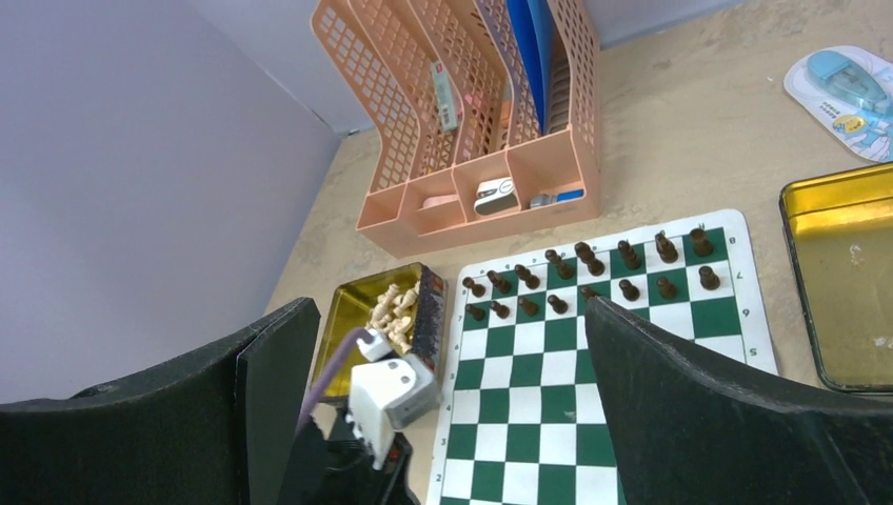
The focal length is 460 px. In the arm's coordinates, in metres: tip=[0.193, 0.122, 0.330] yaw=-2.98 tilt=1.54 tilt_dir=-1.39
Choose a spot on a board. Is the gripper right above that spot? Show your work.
Board: pixel (522, 415)
Where the gripper would land: (687, 476)
Error right in the image ≈ -0.140 m
Error up in the image ≈ 0.074 m
Image right, in the arm's axes = (cos(yaw), sin(yaw)) = (cos(-2.98), sin(-2.98)) = (-0.987, -0.161)
Image up, in the arm's axes = (-sin(yaw), cos(yaw)) = (0.161, -0.987)
Move = error right × image right + error up × image up = -0.140 × (-0.987, -0.161) + 0.074 × (0.161, -0.987) = (0.150, -0.050) m
Goal = tip + move = (0.193, 0.122) + (0.150, -0.050) = (0.343, 0.072) m
Length of the move = √(0.150² + (-0.050)²) = 0.158 m
Lined up (within 0.02 m)? 0.158 ≥ 0.02, so no
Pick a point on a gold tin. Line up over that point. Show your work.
Gold tin: pixel (838, 204)
Where the gripper would land: (687, 476)
Error right in the image ≈ 0.178 m
Error up in the image ≈ 0.184 m
Image right, in the arm's axes = (cos(yaw), sin(yaw)) = (cos(-2.98), sin(-2.98)) = (-0.987, -0.161)
Image up, in the arm's axes = (-sin(yaw), cos(yaw)) = (0.161, -0.987)
Move = error right × image right + error up × image up = 0.178 × (-0.987, -0.161) + 0.184 × (0.161, -0.987) = (-0.146, -0.210) m
Goal = tip + move = (0.193, 0.122) + (-0.146, -0.210) = (0.047, -0.088) m
Length of the move = √((-0.146)² + (-0.210)²) = 0.256 m
Lined up to begin with (within 0.02 m)? 0.256 ≥ 0.02, so no
